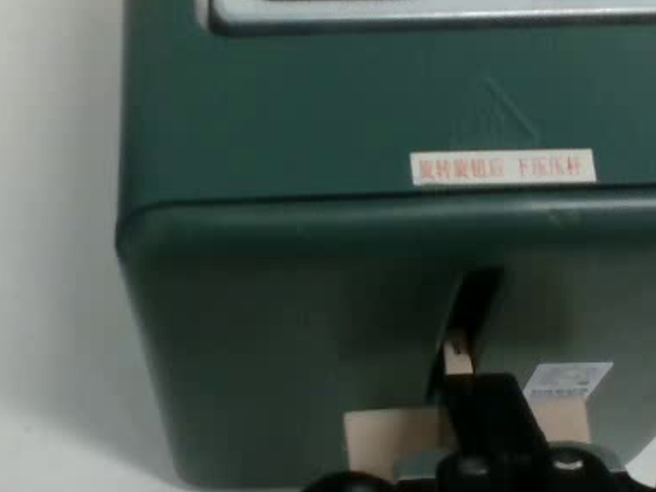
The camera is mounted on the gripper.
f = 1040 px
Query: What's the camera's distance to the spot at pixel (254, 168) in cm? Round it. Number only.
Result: 17
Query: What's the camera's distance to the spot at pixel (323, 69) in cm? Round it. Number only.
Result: 18
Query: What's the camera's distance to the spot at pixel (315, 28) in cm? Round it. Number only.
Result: 19
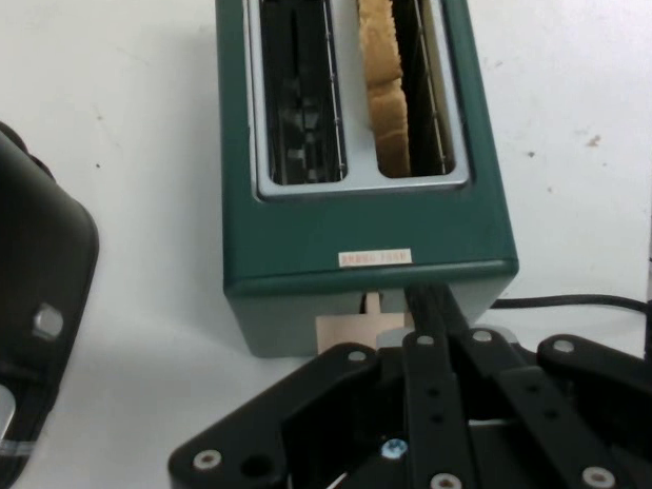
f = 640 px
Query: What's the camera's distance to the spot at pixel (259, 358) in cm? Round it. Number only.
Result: 41
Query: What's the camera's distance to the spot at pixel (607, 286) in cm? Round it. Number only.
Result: 43
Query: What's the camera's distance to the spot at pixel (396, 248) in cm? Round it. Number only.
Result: 26
